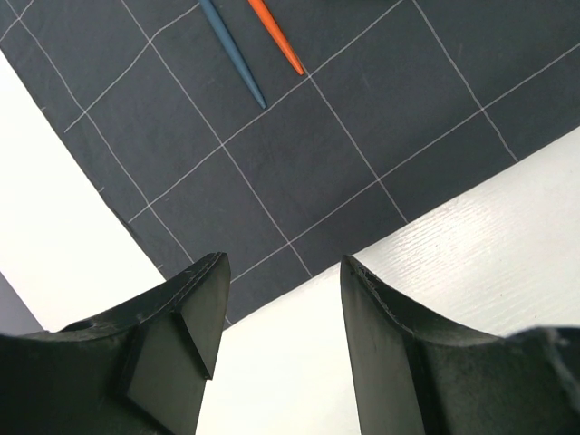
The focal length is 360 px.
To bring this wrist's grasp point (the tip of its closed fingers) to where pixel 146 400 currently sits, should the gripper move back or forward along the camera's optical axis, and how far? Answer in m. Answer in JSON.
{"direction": "back", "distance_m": 0.080}

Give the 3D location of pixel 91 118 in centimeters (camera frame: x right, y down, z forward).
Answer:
(-17.6, -9.0, 30.7)

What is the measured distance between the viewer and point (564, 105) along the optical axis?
0.784ft

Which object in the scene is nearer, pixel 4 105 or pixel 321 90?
pixel 321 90

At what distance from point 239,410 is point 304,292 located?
5.51 inches

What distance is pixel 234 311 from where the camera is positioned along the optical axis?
0.315 m

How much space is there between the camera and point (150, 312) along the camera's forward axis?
83 millimetres

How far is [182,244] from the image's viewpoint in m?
0.313

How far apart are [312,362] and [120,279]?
0.644 ft

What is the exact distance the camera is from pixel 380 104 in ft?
0.860

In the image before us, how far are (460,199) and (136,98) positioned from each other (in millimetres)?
272

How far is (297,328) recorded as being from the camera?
30.9 cm

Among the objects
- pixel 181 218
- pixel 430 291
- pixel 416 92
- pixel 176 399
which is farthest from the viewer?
pixel 181 218

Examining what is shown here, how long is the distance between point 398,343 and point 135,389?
4.9 cm

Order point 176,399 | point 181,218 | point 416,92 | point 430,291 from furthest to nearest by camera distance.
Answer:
point 181,218 > point 430,291 > point 416,92 > point 176,399

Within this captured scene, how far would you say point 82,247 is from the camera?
339 mm

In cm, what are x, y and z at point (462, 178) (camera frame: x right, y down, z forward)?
(12.5, -3.1, 26.1)

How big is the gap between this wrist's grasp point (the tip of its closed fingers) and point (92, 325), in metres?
0.086

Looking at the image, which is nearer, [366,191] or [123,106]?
[366,191]

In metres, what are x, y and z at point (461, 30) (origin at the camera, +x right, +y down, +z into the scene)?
(0.116, -0.132, 0.242)

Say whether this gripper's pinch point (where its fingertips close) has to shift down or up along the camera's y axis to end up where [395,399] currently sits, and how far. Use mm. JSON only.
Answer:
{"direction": "down", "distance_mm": 17}

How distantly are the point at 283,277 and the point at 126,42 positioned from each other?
0.764ft

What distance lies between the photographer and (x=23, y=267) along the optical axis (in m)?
0.361

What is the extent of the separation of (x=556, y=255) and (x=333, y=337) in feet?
0.598

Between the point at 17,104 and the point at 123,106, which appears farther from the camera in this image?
the point at 17,104

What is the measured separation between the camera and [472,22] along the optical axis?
0.787 feet

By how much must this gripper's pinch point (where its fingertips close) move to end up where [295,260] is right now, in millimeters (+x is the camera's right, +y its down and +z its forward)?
(6, 17, 146)
